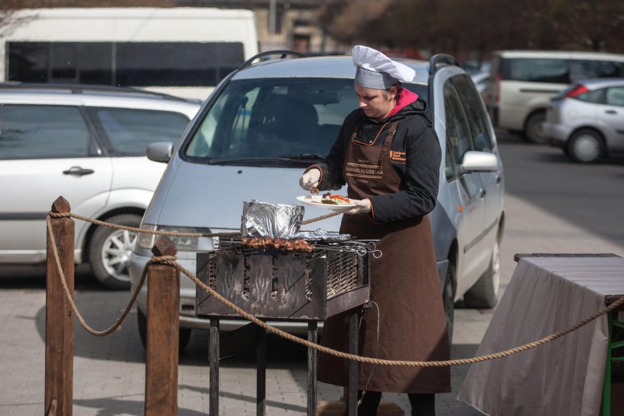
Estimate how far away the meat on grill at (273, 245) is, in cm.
725.7
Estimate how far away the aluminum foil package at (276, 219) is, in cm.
770.5
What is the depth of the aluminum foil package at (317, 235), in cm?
771.9
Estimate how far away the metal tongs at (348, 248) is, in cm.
769.0
